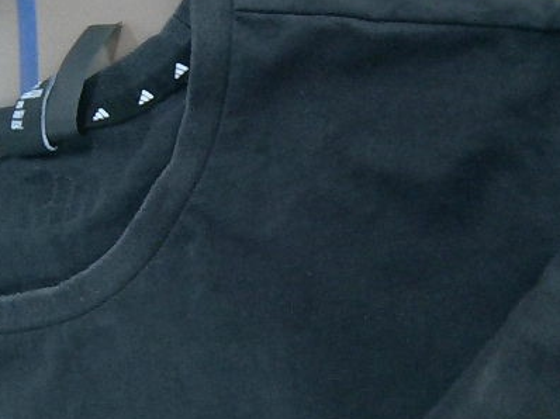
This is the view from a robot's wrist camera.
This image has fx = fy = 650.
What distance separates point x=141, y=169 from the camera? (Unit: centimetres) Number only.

26.1

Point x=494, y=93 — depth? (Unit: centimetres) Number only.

22.2

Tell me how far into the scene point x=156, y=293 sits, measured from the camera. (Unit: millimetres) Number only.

253

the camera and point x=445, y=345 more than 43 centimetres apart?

nope

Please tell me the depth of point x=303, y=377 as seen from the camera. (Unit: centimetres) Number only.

23.0

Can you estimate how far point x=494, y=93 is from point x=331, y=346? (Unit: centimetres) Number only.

10.3

